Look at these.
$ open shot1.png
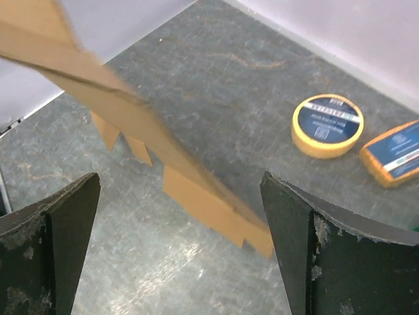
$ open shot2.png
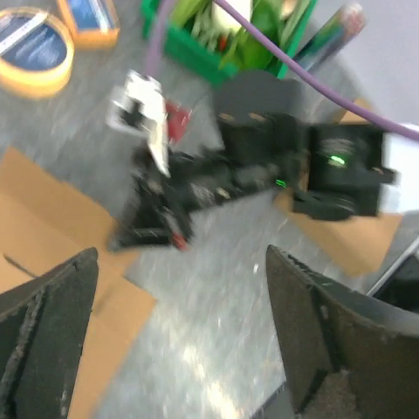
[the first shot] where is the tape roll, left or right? Right.
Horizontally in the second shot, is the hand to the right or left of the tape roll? Right.
